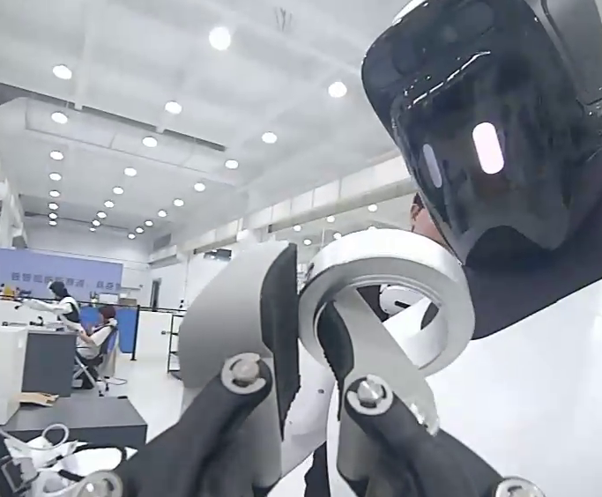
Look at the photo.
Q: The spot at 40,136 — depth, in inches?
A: 324.5 in
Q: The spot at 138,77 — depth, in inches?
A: 301.8 in
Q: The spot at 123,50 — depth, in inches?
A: 281.2 in
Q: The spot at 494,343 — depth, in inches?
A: 11.1 in
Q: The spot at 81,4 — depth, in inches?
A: 252.0 in
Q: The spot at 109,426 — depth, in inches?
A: 44.9 in
